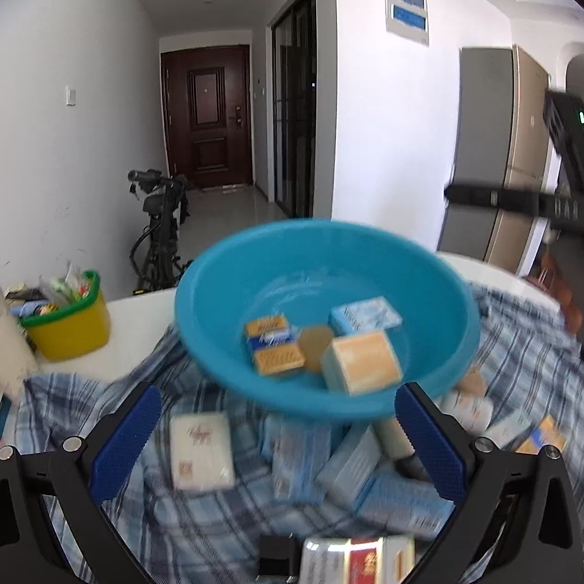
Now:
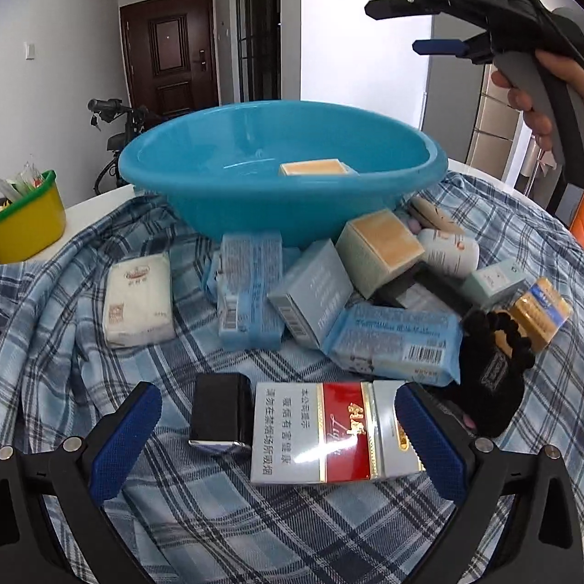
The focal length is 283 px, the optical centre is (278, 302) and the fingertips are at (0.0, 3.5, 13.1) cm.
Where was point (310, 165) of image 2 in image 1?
[359, 345]
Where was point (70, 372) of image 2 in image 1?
[144, 508]
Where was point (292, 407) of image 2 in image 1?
[328, 557]
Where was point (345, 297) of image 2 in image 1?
[374, 465]
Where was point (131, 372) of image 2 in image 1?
[199, 513]
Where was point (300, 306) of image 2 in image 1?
[340, 487]
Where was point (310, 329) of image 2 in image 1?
[345, 499]
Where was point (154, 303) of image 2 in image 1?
[219, 466]
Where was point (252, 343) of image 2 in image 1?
[299, 501]
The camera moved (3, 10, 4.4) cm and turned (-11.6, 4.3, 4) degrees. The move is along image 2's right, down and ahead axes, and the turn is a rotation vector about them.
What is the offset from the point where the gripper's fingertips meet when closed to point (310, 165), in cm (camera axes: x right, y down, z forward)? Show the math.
Same point in image 1: (359, 345)
Lens distortion: too large to triangulate
Depth by eye ≈ 23.0 cm
Right of the camera ≈ 2.8 cm
Down from the camera ≈ -12.2 cm
From the fingertips = (right, down, depth) - fingertips = (2.8, -12.2, 23.0) - (0.0, 3.5, 13.1) = (2.8, -15.7, 9.9) cm
Would the fingertips close on that exact spot? no
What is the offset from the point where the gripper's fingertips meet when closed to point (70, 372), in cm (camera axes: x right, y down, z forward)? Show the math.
Same point in image 1: (144, 508)
Lens distortion: too large to triangulate
Depth by eye ≈ 16.0 cm
Right of the camera ≈ -15.1 cm
Down from the camera ≈ 5.1 cm
From the fingertips = (right, down, depth) - fingertips = (-15.1, 5.1, 16.0) - (0.0, 3.5, 13.1) = (-15.1, 1.6, 2.9) cm
Would the fingertips close on that exact spot? no
